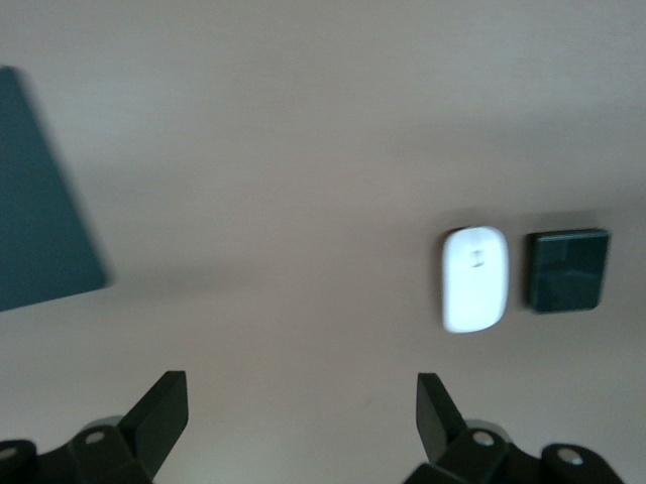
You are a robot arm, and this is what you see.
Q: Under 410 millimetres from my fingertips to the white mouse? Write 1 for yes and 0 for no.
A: 1
